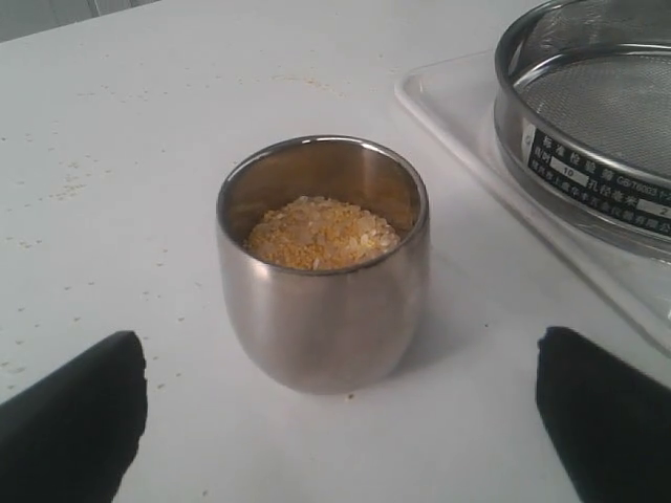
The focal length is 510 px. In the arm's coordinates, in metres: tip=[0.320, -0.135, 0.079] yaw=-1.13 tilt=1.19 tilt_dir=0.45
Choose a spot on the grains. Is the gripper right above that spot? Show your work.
Grains: pixel (322, 233)
Spot straight below the gripper: (340, 498)
Gap right in the picture ≈ -0.007 m
Gap up in the picture ≈ 0.072 m
Picture right, in the arm's axes = (cos(yaw), sin(yaw)) = (cos(-1.13), sin(-1.13)) = (0.427, -0.904)
Picture up, in the arm's axes = (-sin(yaw), cos(yaw)) = (0.904, 0.427)
Move = gap right × picture right + gap up × picture up = -0.007 × (0.427, -0.904) + 0.072 × (0.904, 0.427) = (0.062, 0.037) m
Goal = tip + move = (0.320, -0.135) + (0.062, 0.037) = (0.382, -0.098) m
Distance to move = √(0.062² + 0.037²) = 0.072 m
Lined up (within 0.02 m)? 0.072 ≥ 0.02, so no
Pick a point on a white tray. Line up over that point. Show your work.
White tray: pixel (450, 105)
Spot straight below the gripper: (340, 498)
Gap right in the picture ≈ 0.073 m
Gap up in the picture ≈ 0.239 m
Picture right, in the arm's axes = (cos(yaw), sin(yaw)) = (cos(-1.13), sin(-1.13)) = (0.427, -0.904)
Picture up, in the arm's axes = (-sin(yaw), cos(yaw)) = (0.904, 0.427)
Move = gap right × picture right + gap up × picture up = 0.073 × (0.427, -0.904) + 0.239 × (0.904, 0.427) = (0.247, 0.036) m
Goal = tip + move = (0.320, -0.135) + (0.247, 0.036) = (0.567, -0.099) m
Distance to move = √(0.247² + 0.036²) = 0.250 m
Lined up already (within 0.02 m)? 0.250 ≥ 0.02, so no
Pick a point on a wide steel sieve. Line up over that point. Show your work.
Wide steel sieve: pixel (598, 115)
Spot straight below the gripper: (340, 498)
Gap right in the picture ≈ 0.158 m
Gap up in the picture ≈ 0.215 m
Picture right, in the arm's axes = (cos(yaw), sin(yaw)) = (cos(-1.13), sin(-1.13)) = (0.427, -0.904)
Picture up, in the arm's axes = (-sin(yaw), cos(yaw)) = (0.904, 0.427)
Move = gap right × picture right + gap up × picture up = 0.158 × (0.427, -0.904) + 0.215 × (0.904, 0.427) = (0.262, -0.051) m
Goal = tip + move = (0.320, -0.135) + (0.262, -0.051) = (0.582, -0.186) m
Distance to move = √(0.262² + (-0.051)²) = 0.267 m
Lined up already (within 0.02 m)? 0.267 ≥ 0.02, so no
